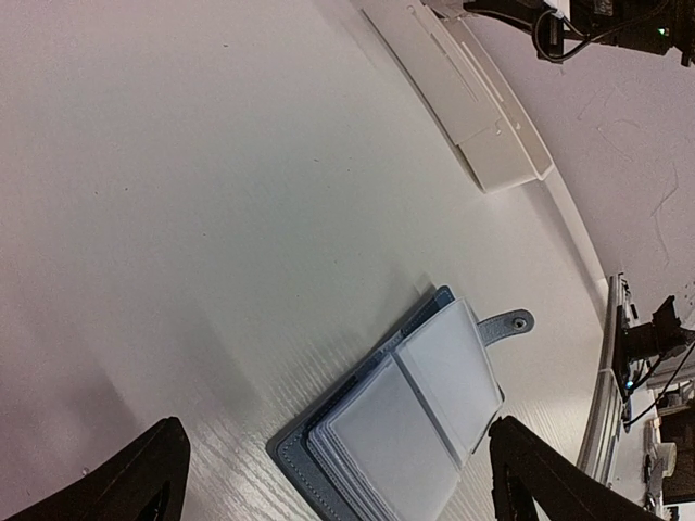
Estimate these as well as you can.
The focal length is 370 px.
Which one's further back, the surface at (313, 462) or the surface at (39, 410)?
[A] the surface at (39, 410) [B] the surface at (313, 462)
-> [B] the surface at (313, 462)
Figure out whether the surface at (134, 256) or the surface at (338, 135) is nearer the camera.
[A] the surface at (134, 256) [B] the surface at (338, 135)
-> [A] the surface at (134, 256)
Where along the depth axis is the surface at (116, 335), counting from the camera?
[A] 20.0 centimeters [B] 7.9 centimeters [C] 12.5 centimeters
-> [C] 12.5 centimeters
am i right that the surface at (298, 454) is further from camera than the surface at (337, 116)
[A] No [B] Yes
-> [A] No
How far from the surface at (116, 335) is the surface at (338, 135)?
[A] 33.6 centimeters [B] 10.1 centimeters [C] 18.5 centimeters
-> [C] 18.5 centimeters
